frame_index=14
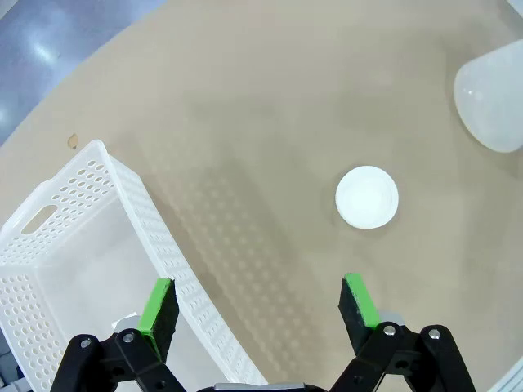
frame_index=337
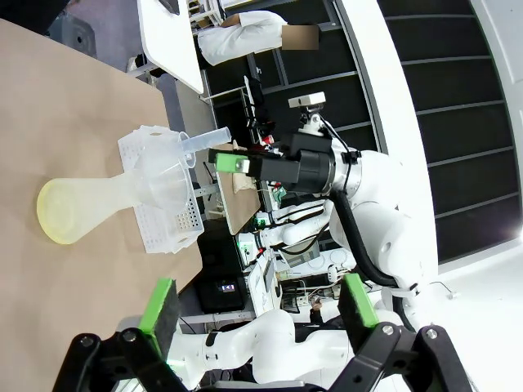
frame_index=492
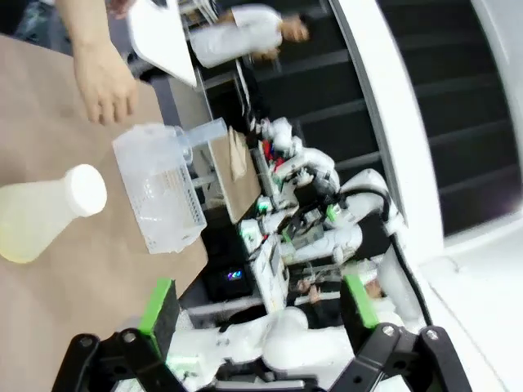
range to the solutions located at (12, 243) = 27.2 cm
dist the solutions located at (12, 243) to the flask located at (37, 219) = 7.4 cm
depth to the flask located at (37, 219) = 25.6 cm
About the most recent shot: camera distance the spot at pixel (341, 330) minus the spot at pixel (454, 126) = -309.7 cm
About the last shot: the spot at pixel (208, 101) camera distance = 466.8 cm
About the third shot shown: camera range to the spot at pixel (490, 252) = 340.2 cm
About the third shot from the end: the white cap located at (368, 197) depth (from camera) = 24.1 cm
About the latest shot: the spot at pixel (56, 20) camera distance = 93.8 cm
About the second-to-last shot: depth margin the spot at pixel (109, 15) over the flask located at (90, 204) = 161.2 cm
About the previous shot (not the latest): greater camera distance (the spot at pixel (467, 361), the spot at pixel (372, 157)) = The spot at pixel (467, 361)
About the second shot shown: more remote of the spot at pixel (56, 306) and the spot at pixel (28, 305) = The spot at pixel (56, 306)
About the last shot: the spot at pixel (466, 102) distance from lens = 368.8 cm
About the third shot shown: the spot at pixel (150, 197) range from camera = 69.4 cm
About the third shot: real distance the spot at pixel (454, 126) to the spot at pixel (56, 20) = 490.0 cm
